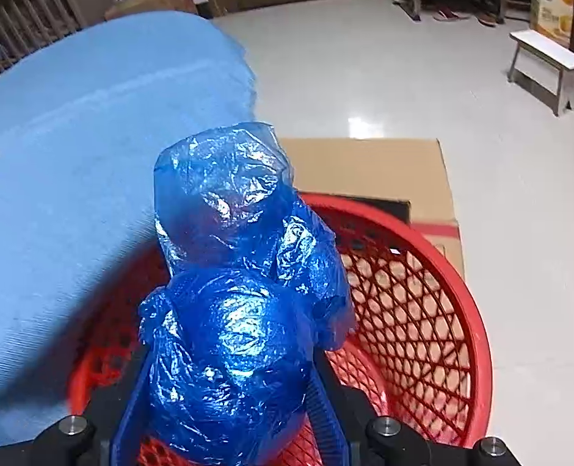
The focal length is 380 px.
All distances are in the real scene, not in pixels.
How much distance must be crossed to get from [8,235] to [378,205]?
1.173 feet

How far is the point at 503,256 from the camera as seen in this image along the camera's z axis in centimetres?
82.9

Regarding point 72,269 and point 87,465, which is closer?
point 87,465

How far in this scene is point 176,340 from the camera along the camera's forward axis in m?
0.10

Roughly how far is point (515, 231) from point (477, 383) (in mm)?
872

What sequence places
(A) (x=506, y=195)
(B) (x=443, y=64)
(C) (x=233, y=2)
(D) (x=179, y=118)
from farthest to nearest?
(C) (x=233, y=2) → (B) (x=443, y=64) → (A) (x=506, y=195) → (D) (x=179, y=118)

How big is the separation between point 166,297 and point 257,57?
1.84m

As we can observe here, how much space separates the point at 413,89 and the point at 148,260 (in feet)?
4.48

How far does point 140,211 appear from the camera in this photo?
0.21 m

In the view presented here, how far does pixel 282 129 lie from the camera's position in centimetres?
128.7

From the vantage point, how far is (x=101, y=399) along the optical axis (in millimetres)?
81

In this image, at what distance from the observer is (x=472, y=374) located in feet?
0.56

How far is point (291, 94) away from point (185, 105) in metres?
1.24

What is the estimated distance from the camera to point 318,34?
5.876 ft

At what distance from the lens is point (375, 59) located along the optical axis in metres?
1.52

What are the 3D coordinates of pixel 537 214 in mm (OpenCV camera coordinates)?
(707, -61, 880)

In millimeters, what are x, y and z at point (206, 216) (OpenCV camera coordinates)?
(-29, -6, 132)

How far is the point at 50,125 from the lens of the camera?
326mm

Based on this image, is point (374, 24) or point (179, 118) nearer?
point (179, 118)

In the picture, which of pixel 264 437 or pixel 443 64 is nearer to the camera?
pixel 264 437

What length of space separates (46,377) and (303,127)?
121.0 cm

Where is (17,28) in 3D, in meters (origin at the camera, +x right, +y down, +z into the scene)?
(-1.546, -1.290, 1.582)

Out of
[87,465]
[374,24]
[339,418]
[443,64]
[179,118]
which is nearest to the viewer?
[87,465]
